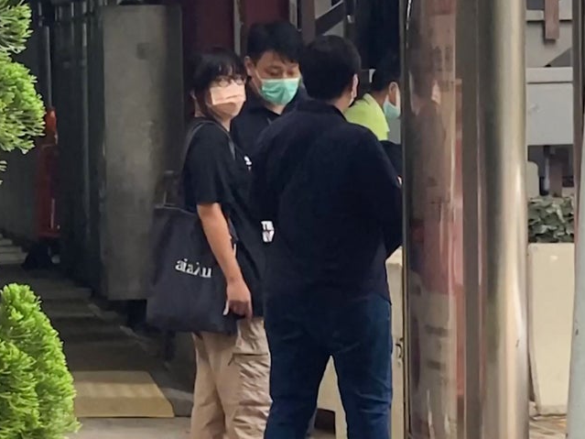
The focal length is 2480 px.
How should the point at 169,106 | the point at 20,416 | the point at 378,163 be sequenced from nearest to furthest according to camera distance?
1. the point at 20,416
2. the point at 378,163
3. the point at 169,106

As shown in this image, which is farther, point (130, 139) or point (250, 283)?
point (130, 139)

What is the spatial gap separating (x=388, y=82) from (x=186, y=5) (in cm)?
550

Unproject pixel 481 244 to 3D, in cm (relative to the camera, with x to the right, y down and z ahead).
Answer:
(44, 6, 573)

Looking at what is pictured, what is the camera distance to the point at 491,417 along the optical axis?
5942 mm

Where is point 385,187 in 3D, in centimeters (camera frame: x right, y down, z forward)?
(28, -10, 747)

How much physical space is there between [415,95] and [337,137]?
5.06 feet

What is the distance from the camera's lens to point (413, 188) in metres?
6.18

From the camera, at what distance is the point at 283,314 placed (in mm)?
7936

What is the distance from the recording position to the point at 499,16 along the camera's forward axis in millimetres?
5613

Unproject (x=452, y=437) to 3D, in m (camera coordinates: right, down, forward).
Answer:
(0.40, 0.54, 6.13)

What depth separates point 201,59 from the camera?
8.95 m

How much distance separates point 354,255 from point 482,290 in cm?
188

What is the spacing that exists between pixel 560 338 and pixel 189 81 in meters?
4.19

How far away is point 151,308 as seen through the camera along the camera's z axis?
890 cm

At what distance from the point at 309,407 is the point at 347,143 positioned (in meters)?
1.02

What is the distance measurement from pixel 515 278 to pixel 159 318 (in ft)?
10.6

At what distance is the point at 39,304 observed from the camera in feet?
17.2

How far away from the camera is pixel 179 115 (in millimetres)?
16184

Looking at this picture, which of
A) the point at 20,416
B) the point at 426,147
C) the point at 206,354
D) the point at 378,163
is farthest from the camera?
the point at 206,354

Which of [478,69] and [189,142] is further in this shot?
[189,142]

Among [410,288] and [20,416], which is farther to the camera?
[410,288]

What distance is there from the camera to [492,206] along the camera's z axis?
5.68m
